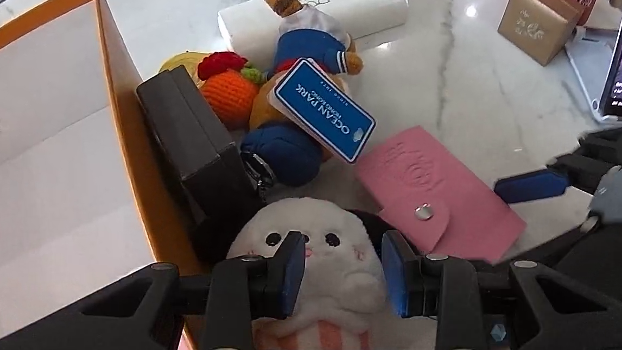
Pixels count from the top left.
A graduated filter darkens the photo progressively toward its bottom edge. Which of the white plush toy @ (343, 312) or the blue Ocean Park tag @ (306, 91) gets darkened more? The white plush toy
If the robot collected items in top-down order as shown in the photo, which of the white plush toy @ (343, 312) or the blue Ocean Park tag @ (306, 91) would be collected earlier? The blue Ocean Park tag
